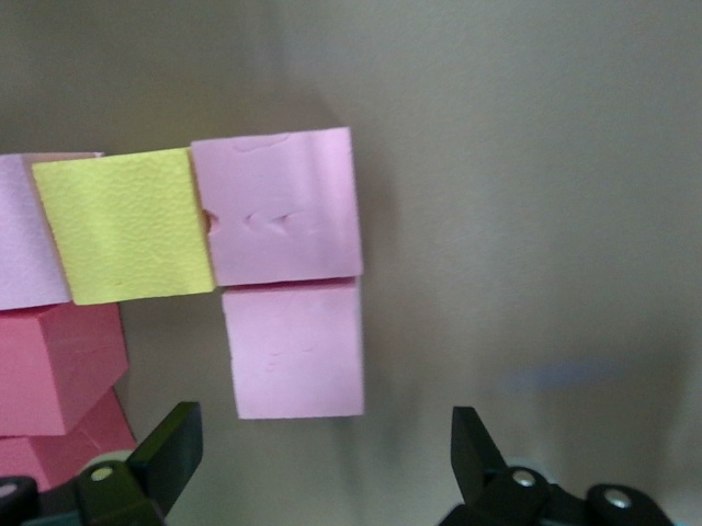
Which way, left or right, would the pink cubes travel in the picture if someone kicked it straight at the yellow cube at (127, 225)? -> left
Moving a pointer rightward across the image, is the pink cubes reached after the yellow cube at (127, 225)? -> yes
